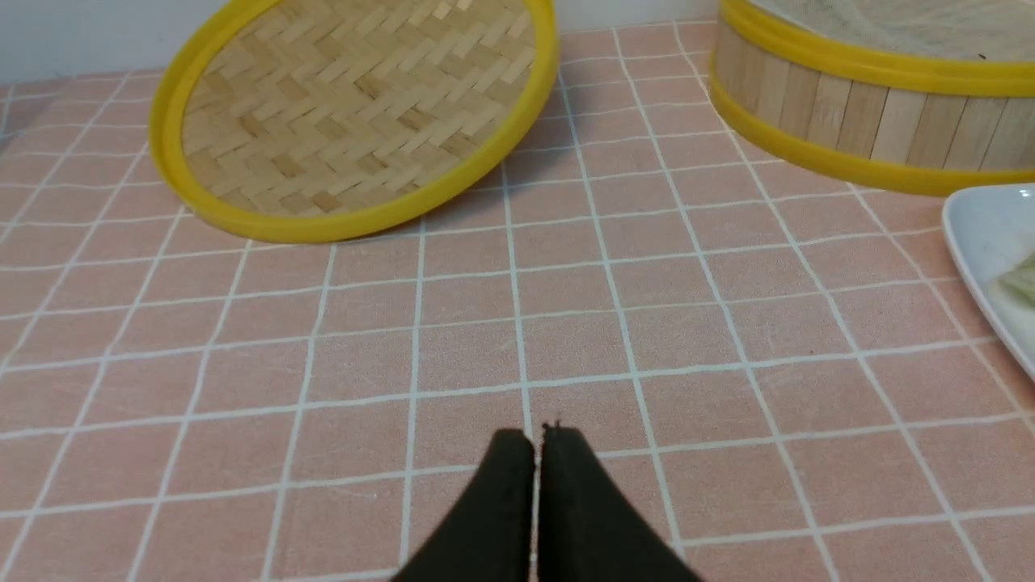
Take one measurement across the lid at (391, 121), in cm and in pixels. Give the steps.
Real span ≈ 20.3 cm
Edges: (149, 121), (534, 121)
Apparent span = 534 - 149 = 385 px
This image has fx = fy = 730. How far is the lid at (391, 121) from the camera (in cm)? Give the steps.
Depth = focal length * real span / apparent span = 730 * 20.3 / 385 = 38.5 cm
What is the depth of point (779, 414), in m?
0.294
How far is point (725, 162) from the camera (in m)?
0.438
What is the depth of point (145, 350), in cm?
32.3
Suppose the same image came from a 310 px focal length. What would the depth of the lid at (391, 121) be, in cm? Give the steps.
Depth = focal length * real span / apparent span = 310 * 20.3 / 385 = 16.3 cm
